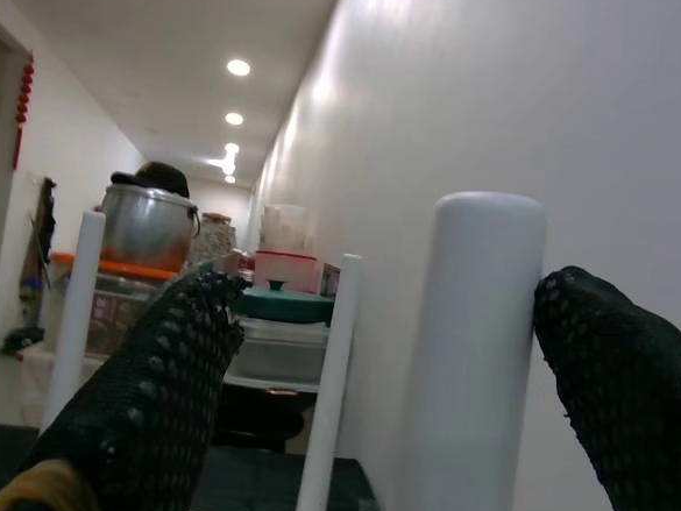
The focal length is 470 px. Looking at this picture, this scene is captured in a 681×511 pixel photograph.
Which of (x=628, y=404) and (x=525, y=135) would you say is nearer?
(x=628, y=404)

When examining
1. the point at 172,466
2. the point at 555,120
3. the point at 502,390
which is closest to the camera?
the point at 172,466

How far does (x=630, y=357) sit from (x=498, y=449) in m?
0.04

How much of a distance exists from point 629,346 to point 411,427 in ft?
0.14

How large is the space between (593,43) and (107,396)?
1.889 ft

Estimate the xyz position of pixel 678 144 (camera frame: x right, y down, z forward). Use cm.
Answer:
(26.8, -8.8, 37.6)

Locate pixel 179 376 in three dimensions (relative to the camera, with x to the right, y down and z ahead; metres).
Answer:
(-0.024, 0.018, 0.071)

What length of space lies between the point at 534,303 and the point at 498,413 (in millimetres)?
23

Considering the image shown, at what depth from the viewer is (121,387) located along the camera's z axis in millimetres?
63

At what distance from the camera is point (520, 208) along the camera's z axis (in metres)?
0.10

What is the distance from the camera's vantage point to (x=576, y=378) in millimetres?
82

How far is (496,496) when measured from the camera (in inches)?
3.69

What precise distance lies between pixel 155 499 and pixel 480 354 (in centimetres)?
6.1

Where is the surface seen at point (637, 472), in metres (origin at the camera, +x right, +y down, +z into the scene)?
(0.043, 0.031, 0.068)

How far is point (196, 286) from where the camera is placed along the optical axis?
0.285ft

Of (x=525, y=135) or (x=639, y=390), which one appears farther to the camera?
(x=525, y=135)

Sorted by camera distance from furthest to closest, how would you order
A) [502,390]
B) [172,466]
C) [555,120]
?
[555,120] → [502,390] → [172,466]

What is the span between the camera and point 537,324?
96 mm

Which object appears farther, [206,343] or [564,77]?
[564,77]

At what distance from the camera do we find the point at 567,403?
0.09m

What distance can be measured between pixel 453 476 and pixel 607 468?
0.03 metres

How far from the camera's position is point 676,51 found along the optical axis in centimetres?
39.6

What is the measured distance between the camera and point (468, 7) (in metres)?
0.81
